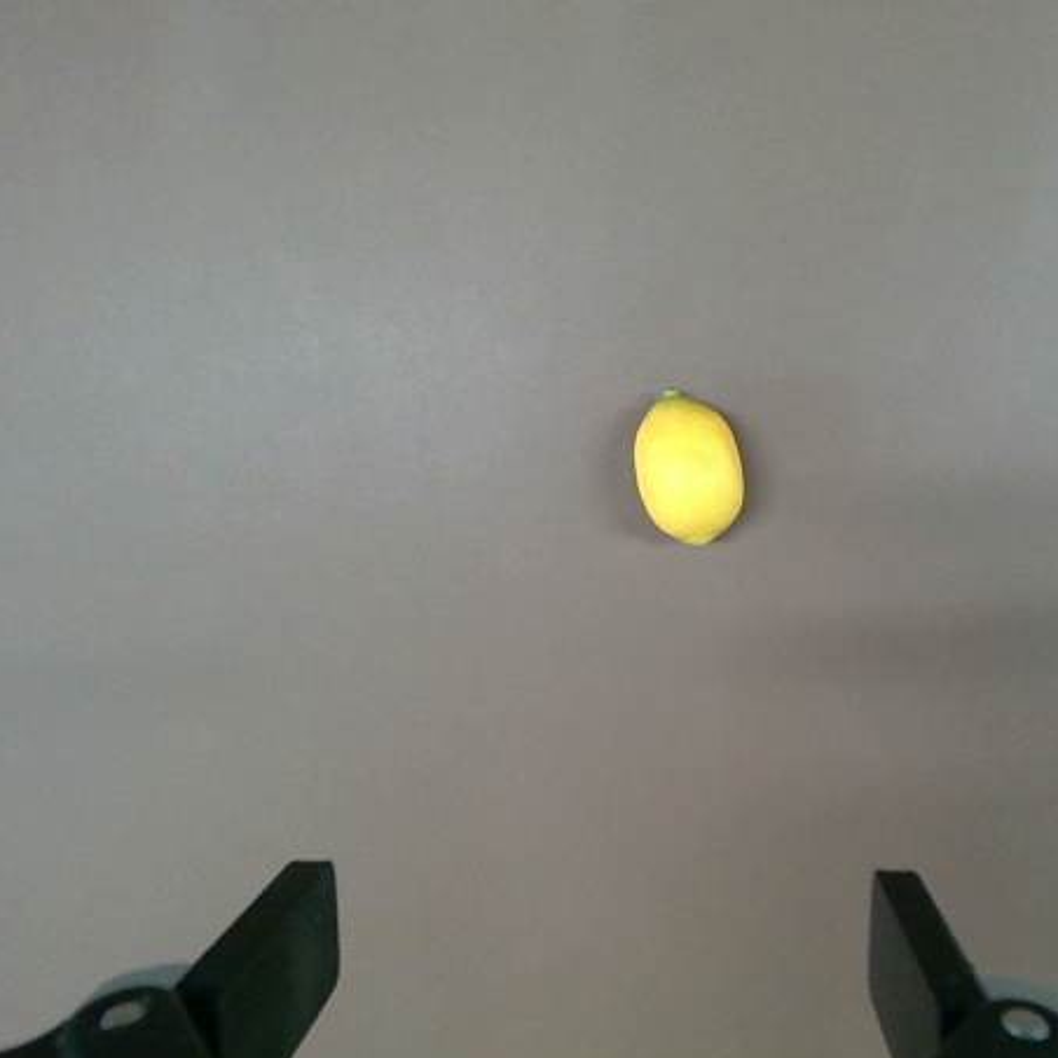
[request] need width of the lemon
Answer in meters.
[reply] 0.061 m
[request] please estimate depth for the lemon
Answer in meters.
[reply] 0.516 m
